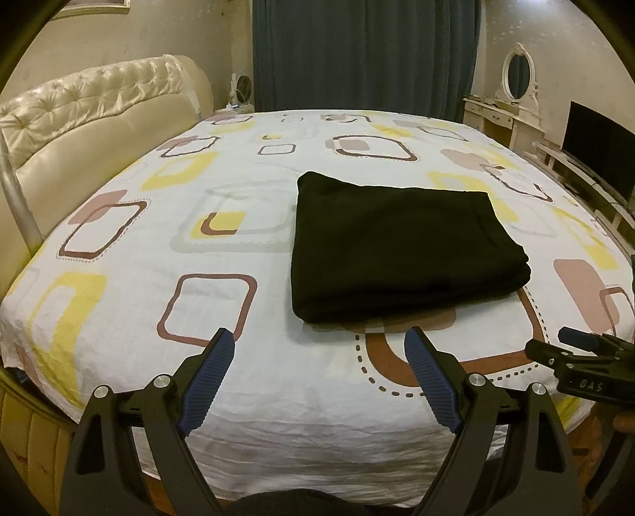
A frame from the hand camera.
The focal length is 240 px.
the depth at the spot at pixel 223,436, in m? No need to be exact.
It's about 0.15 m away.

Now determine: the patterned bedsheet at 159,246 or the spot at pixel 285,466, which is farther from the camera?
the patterned bedsheet at 159,246

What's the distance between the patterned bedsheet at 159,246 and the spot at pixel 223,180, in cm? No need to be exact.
Just about 24 cm.

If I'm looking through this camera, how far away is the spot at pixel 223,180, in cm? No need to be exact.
About 50 cm.

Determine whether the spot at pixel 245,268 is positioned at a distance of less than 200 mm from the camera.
No

